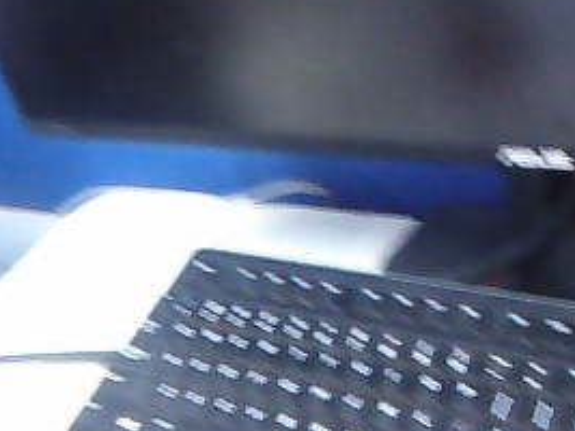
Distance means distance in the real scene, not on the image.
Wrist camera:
straight-line distance pixel (457, 52) to pixel (431, 356)	6.5 inches
pixel (474, 343) depth	19.2 inches
nearer item, pixel (423, 1) vs pixel (431, 356)	pixel (423, 1)
nearest pick (pixel (429, 9), pixel (494, 233))	pixel (429, 9)
